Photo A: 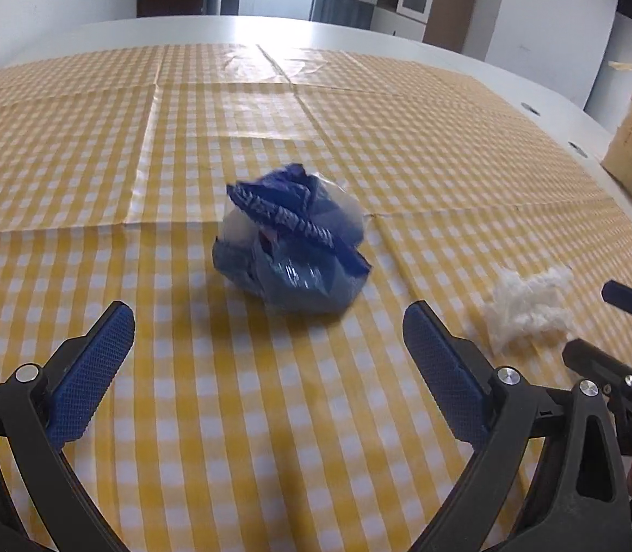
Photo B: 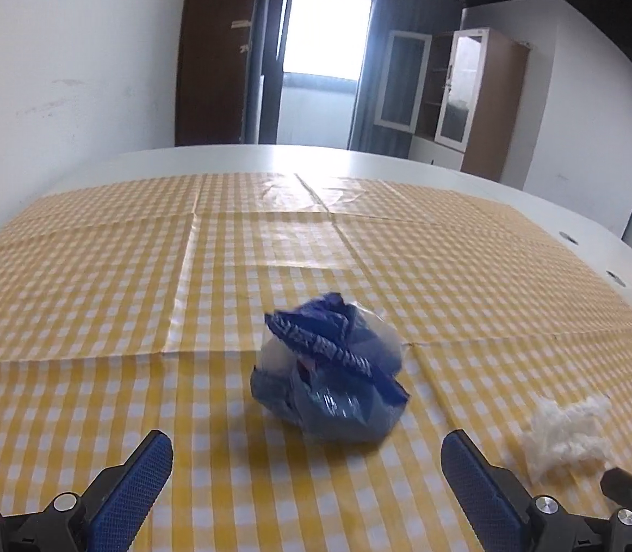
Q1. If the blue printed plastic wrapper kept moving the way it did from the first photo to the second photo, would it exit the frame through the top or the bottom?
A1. the bottom

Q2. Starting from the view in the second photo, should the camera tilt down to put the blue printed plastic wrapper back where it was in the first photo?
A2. yes

